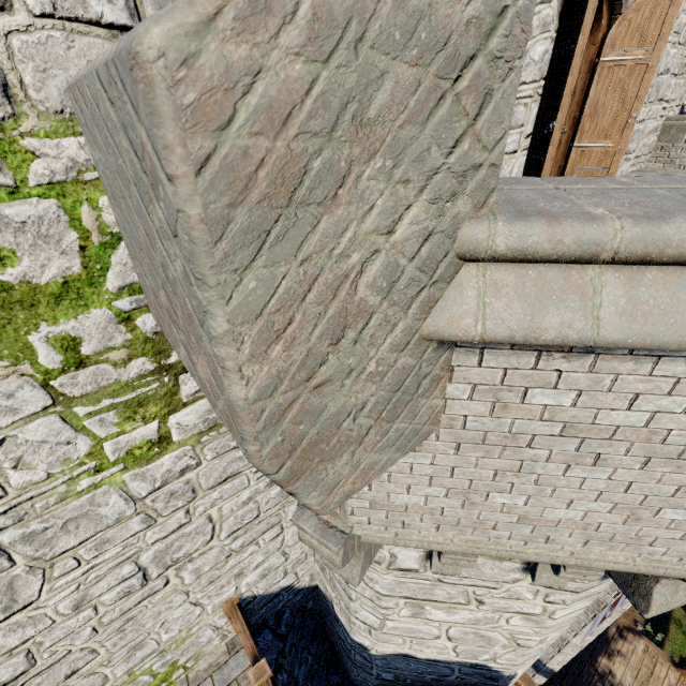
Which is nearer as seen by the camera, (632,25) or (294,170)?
(294,170)

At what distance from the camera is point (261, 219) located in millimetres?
822

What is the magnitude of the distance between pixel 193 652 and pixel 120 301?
5830 millimetres

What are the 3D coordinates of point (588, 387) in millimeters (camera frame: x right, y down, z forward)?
(1284, 232, 1791)

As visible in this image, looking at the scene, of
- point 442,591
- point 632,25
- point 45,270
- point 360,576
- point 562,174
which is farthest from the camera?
point 562,174

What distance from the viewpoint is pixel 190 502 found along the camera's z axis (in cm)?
391

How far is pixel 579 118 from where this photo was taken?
5.88m

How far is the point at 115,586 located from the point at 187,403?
2353 mm

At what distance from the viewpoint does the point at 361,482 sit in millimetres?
1752

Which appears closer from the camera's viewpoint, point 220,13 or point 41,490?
point 220,13

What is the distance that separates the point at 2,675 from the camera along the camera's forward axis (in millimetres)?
3365

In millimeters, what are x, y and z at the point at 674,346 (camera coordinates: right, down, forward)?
(1336, 15, 1382)

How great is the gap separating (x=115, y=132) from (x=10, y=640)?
4811 millimetres

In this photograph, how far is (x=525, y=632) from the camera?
4.87m

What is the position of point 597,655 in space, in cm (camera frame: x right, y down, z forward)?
(681, 836, 918)

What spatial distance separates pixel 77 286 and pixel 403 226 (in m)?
2.39

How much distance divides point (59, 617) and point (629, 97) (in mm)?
10222

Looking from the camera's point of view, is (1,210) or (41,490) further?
(41,490)

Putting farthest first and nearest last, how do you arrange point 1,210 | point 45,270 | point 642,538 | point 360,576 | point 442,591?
point 442,591 > point 360,576 > point 642,538 > point 45,270 > point 1,210

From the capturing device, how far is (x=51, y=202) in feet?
6.93

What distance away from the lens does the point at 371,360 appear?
1.35 meters

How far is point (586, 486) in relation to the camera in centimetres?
223

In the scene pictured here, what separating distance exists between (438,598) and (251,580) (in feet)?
9.52
